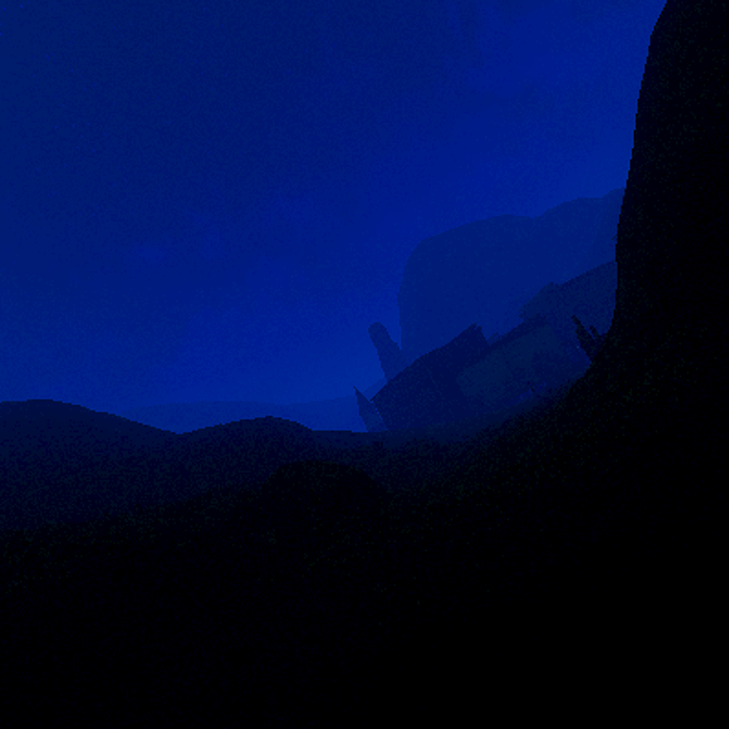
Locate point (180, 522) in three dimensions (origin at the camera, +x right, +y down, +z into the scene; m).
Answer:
(-5.60, 4.82, 18.80)

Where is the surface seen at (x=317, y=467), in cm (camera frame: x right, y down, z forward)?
(-158, 359, 2100)

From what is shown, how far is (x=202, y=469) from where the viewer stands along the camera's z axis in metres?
37.8

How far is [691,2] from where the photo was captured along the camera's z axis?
16960 millimetres

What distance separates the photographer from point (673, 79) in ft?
55.7

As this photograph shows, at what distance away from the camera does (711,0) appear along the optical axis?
51.3 feet

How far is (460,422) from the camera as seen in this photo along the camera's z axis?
61028 millimetres

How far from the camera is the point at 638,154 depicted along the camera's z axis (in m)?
18.6

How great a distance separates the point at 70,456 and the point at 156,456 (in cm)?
611

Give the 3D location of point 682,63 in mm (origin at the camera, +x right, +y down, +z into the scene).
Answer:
(9654, -9127, 16611)

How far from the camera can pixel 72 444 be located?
44.7 meters

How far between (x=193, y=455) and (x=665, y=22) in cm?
3601

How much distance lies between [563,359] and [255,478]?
49.5 meters

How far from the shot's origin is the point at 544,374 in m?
70.6

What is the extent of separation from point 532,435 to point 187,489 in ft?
71.6

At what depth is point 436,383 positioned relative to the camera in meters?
77.8

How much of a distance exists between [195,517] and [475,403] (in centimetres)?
5879
